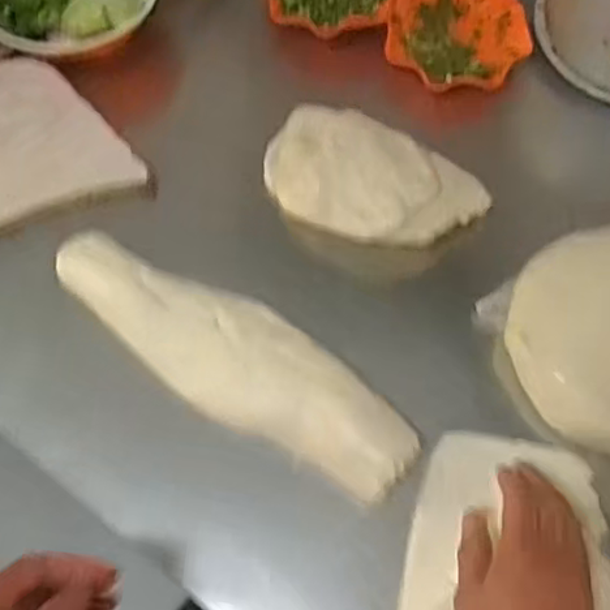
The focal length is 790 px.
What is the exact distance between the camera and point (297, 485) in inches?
25.89

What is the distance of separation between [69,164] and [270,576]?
429mm

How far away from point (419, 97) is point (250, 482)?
1.498 ft

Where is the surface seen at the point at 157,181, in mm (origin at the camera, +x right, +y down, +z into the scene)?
(-143, -120, 775)

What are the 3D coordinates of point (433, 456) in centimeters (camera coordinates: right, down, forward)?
(10.9, 12.9, 66.4)

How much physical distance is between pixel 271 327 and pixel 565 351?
0.256 metres

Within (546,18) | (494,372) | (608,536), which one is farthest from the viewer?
(546,18)

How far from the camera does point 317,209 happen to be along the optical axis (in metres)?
0.728

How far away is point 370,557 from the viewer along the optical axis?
63.8cm

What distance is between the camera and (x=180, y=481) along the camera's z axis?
658 mm

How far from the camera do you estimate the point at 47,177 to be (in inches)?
30.35

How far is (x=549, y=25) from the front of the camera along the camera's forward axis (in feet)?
2.646

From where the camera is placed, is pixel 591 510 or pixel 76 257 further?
pixel 76 257

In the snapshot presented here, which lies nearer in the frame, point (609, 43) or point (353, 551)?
point (353, 551)

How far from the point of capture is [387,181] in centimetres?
72.6

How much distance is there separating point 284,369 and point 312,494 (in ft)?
0.351

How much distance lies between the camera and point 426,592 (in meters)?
0.624

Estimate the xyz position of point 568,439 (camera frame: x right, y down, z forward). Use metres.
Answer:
(0.228, 0.117, 0.673)

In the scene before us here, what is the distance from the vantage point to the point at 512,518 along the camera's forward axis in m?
0.538

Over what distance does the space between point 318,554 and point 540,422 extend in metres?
0.223

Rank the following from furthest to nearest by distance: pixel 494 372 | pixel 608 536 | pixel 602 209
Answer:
pixel 602 209
pixel 494 372
pixel 608 536

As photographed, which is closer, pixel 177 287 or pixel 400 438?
pixel 400 438

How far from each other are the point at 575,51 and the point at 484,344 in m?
0.325
